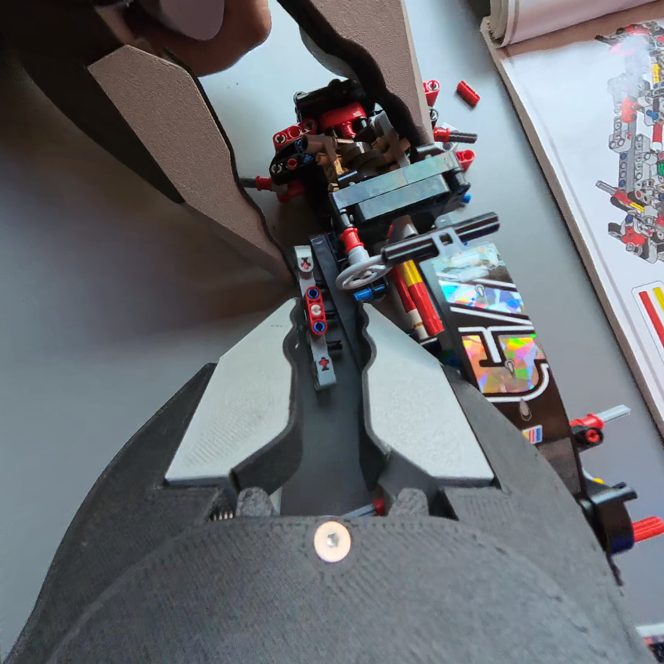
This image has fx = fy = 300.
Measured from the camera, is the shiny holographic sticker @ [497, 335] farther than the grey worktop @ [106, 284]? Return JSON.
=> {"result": false}
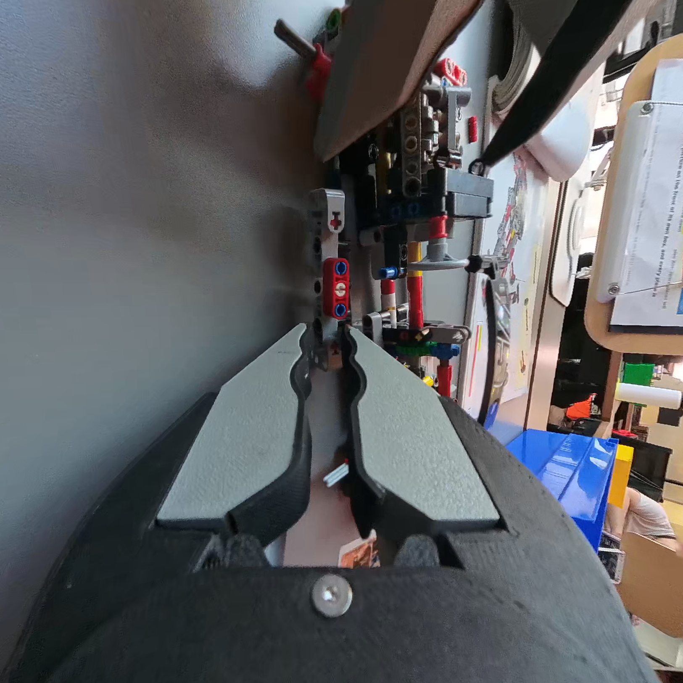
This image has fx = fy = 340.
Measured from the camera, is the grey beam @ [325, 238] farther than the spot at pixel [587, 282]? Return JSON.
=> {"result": false}
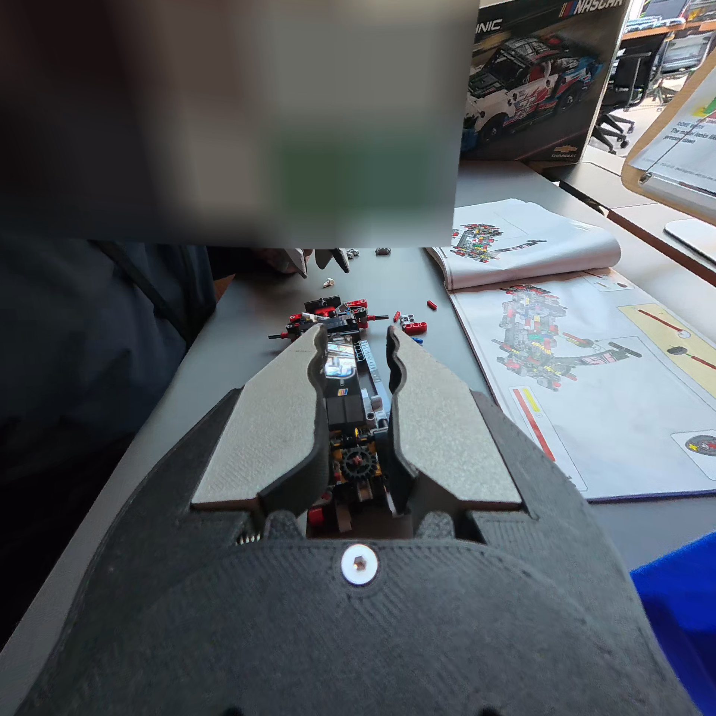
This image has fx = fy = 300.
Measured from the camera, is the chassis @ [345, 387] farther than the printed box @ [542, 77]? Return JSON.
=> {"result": false}
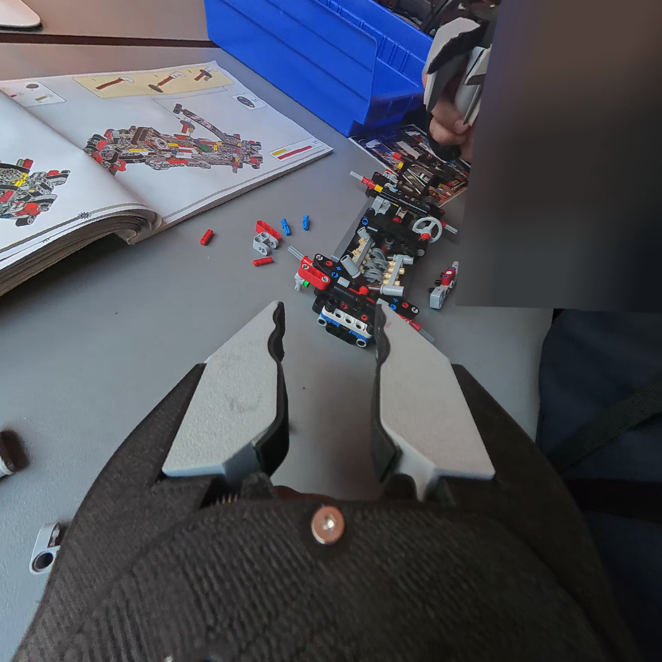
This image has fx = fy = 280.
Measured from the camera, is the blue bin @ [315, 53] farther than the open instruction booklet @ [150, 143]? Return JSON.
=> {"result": true}
